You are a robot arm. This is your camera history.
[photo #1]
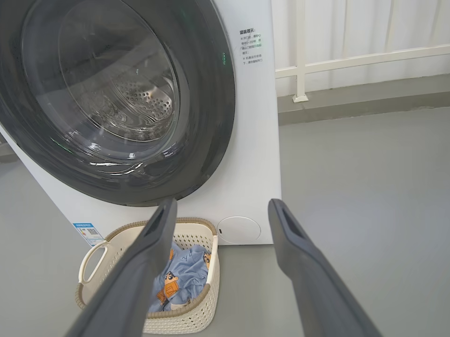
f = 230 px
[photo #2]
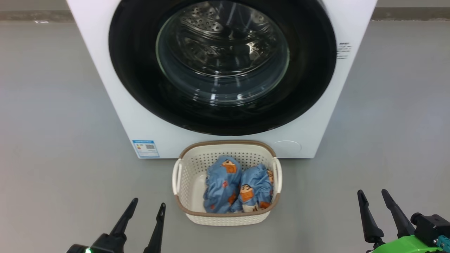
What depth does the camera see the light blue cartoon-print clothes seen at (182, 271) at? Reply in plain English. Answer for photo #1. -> Approximately 16.9 inches.
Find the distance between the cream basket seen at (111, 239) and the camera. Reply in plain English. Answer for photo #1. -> About 20.9 inches from the camera.
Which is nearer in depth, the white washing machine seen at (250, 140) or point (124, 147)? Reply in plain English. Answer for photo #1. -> The white washing machine seen at (250, 140) is closest.
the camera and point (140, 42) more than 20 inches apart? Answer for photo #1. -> no
